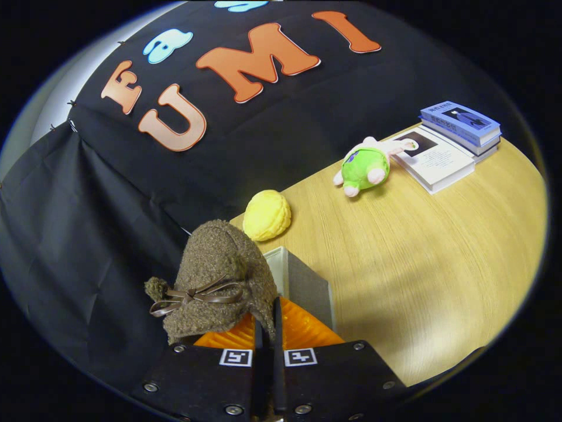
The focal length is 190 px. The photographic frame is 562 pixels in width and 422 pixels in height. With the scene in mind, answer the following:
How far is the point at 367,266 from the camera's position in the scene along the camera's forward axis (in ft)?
1.11

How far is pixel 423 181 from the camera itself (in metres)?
0.35

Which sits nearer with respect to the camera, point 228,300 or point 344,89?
point 228,300

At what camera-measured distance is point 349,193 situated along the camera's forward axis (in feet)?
1.51

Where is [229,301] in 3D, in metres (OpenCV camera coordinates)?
(-0.031, 0.064, 0.104)

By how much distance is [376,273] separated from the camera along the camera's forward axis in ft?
1.03

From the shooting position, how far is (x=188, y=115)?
0.59 metres

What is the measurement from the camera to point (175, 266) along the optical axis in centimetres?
76.0

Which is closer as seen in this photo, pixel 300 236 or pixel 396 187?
pixel 396 187

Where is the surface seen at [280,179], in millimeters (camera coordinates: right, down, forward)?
(-3, -153, 791)

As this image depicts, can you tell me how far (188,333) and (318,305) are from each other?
24.3 centimetres

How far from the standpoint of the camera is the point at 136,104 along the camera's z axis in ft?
1.70

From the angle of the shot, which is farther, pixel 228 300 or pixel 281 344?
pixel 228 300

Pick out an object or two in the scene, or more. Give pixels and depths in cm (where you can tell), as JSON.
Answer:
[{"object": "wooden table", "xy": [433, 264]}, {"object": "brown fuzzy shoe", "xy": [217, 281]}, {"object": "open white book", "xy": [433, 158]}, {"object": "pale grey box wall", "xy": [302, 287], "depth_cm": 25.1}, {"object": "thin brown ribbon bow", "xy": [197, 296], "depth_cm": 10.4}]

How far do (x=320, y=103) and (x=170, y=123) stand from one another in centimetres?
58.5

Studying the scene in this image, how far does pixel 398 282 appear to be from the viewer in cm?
27.0

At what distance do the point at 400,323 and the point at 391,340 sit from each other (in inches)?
1.44

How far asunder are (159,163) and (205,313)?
87.1cm
